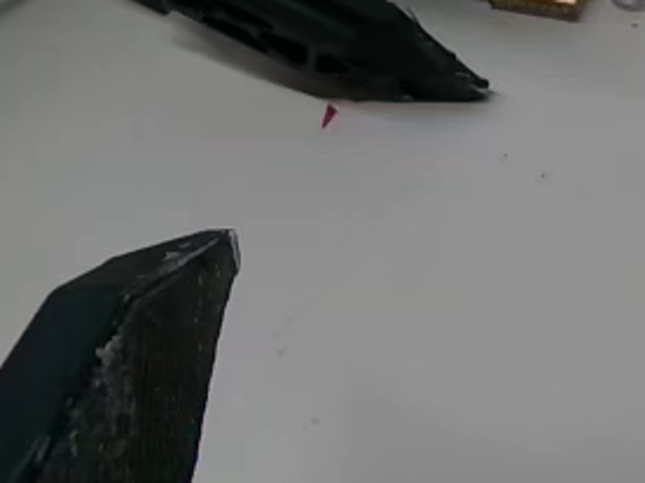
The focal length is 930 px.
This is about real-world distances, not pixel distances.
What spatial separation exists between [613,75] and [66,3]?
14.9 cm

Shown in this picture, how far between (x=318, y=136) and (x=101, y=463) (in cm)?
15.2

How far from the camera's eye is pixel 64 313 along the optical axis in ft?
0.259

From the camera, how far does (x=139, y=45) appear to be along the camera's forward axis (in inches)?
9.64

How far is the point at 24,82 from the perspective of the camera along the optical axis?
0.247 meters

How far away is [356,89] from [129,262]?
5.45 inches

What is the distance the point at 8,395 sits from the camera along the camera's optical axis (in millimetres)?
70

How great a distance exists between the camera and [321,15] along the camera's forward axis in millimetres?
208

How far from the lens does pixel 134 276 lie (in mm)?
86

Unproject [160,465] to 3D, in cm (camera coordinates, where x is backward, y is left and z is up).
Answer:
(-8.4, 1.4, -1.9)

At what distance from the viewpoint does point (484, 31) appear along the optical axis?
22.3cm

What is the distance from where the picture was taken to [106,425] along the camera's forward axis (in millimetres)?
73

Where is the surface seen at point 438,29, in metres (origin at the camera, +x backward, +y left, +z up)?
(-0.227, -0.029, 0.053)

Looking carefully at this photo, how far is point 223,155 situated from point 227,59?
30mm

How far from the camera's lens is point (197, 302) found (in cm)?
9.6

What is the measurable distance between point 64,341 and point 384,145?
144 mm

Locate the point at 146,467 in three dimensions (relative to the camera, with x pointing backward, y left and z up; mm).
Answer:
(-81, 14, -19)
